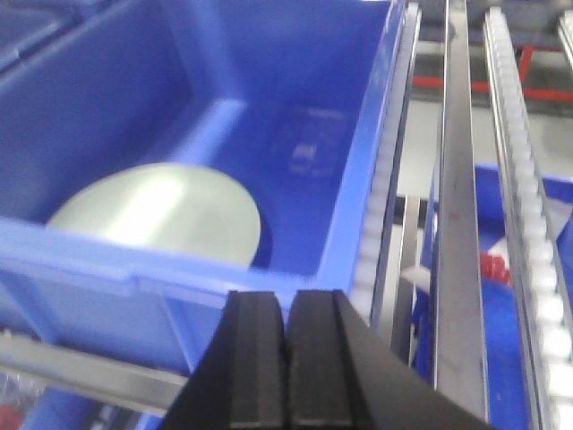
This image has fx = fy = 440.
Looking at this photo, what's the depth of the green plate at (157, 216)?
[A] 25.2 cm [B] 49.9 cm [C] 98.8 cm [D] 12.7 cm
[B] 49.9 cm
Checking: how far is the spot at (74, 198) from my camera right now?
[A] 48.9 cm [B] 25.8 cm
[A] 48.9 cm
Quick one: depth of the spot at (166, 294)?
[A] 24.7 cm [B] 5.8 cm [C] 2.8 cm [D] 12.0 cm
[A] 24.7 cm
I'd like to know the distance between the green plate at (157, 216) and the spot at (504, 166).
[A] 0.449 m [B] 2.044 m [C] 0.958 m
[A] 0.449 m
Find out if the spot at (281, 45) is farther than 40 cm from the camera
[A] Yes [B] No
[A] Yes
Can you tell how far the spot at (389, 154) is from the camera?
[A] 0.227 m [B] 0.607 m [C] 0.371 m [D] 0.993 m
[B] 0.607 m
